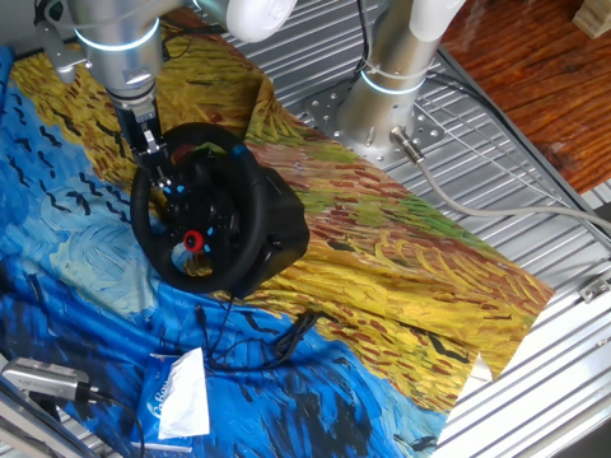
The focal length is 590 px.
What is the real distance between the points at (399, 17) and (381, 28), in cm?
5.3
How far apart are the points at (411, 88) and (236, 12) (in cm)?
56.1
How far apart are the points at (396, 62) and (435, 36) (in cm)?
7.6
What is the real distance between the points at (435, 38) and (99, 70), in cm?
57.1
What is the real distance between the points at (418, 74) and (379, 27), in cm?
11.3
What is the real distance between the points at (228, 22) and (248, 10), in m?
0.031
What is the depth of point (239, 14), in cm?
61.1
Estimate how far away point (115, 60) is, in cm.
69.0
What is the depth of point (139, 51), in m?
0.694
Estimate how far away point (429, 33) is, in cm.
94.8
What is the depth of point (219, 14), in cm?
63.2
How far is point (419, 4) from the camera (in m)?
0.881
